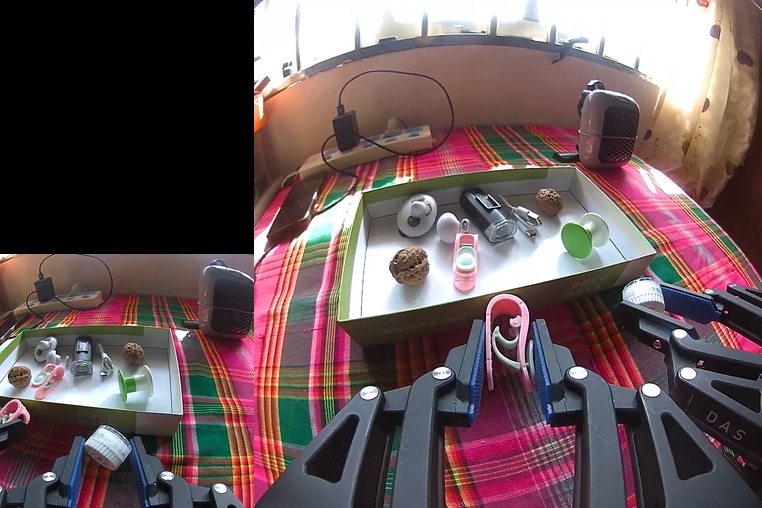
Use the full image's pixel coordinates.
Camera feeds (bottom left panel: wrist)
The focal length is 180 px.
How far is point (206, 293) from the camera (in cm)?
22.0
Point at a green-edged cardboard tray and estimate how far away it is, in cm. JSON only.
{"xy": [130, 419], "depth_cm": 14.7}
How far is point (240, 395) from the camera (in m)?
0.179
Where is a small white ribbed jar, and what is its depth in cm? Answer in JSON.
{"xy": [108, 450], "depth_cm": 10.3}
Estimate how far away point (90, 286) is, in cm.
46.9
